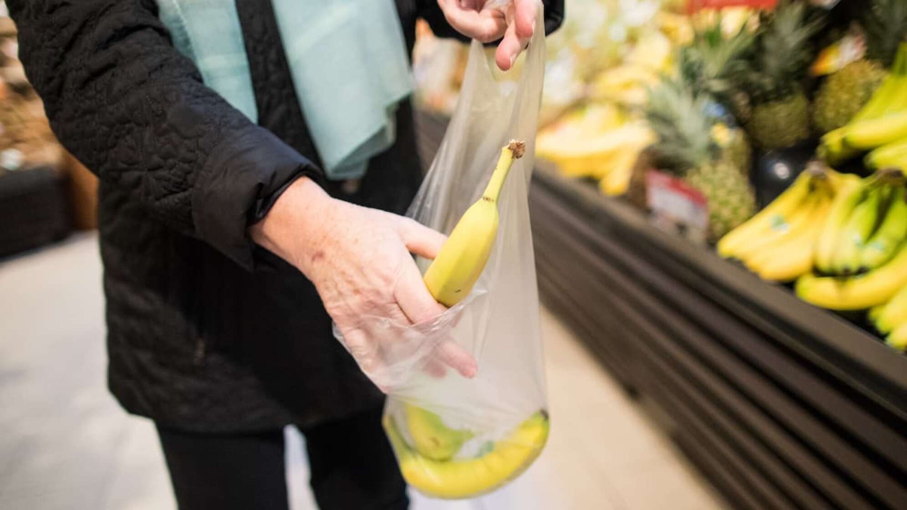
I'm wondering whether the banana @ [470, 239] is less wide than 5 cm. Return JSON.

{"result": true}

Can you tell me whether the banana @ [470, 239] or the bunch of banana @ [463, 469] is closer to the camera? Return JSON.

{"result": "banana"}

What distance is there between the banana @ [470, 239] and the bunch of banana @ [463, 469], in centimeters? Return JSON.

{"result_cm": 35.3}

